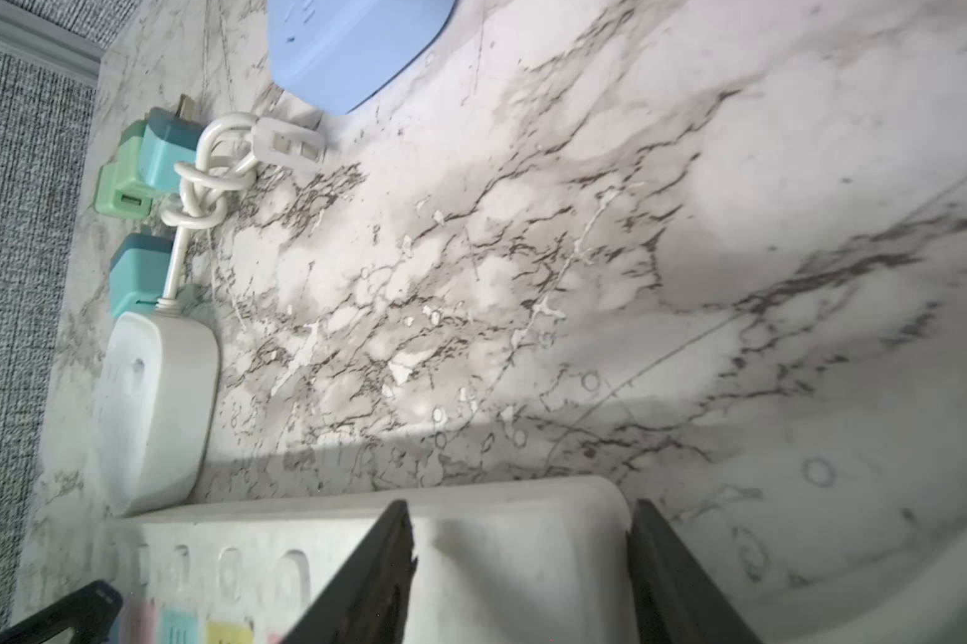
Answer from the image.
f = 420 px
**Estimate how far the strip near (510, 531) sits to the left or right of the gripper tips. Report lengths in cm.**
left by 0.3 centimeters

